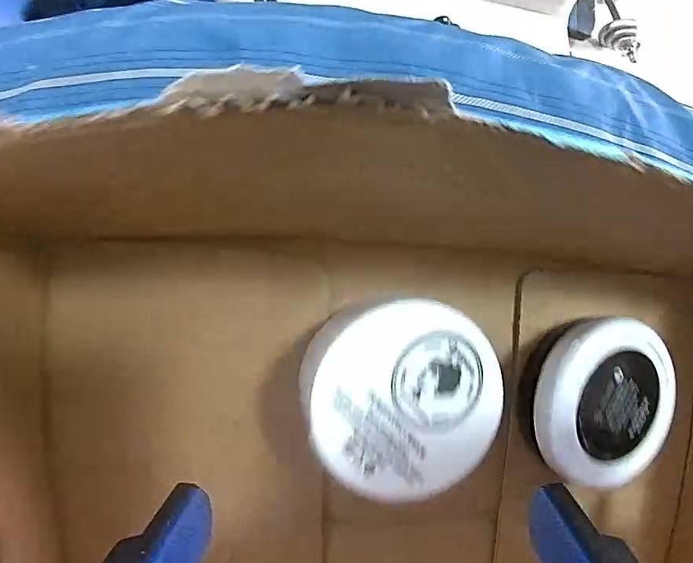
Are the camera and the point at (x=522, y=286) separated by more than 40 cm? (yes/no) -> no
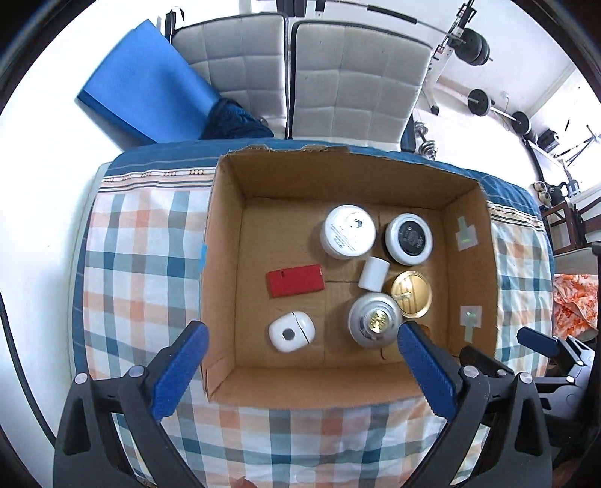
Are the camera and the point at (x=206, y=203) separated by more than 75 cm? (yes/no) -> no
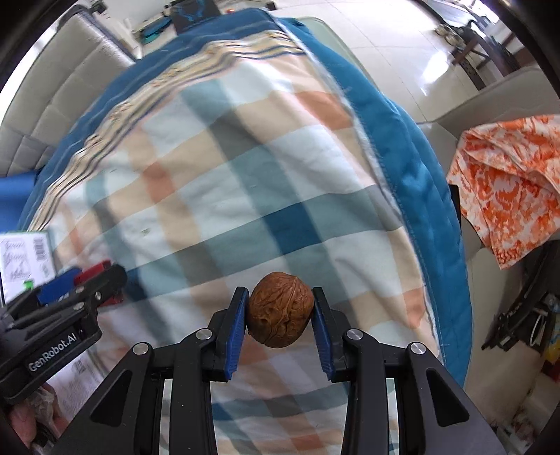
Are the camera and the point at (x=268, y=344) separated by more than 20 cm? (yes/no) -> no
